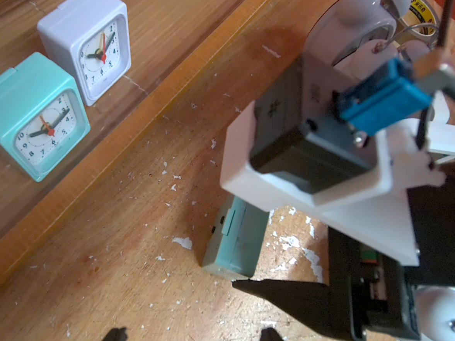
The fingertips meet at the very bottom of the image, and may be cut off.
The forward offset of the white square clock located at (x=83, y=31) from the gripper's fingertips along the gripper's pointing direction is 0.15 m.
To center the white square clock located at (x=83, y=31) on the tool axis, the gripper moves 0.07 m to the left and 0.10 m up.
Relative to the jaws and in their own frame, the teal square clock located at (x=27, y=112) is 0.10 m to the left, 0.06 m up and 0.10 m forward.
